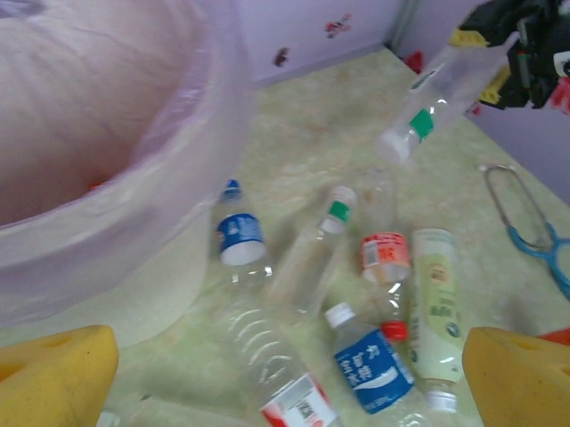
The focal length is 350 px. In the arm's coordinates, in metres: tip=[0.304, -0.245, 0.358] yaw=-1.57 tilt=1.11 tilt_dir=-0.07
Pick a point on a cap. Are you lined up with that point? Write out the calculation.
Cap: at (341, 313)
Spot straight below the gripper: (244, 414)
Error right in the picture ≈ 0.101 m
Error up in the picture ≈ 0.101 m
Picture right, in the arm's axes = (cos(yaw), sin(yaw)) = (cos(-1.57), sin(-1.57)) = (0.001, -1.000)
Picture up, in the arm's axes = (-sin(yaw), cos(yaw)) = (1.000, 0.001)
Move = error right · picture right + error up · picture up = 0.101 · (0.001, -1.000) + 0.101 · (1.000, 0.001) = (0.101, -0.101) m
Target = tip + move = (0.304, -0.245) + (0.101, -0.101) = (0.405, -0.346) m
Length of the move = √(0.101² + (-0.101)²) = 0.143 m
Lined up (within 0.02 m)? 0.143 ≥ 0.02, so no
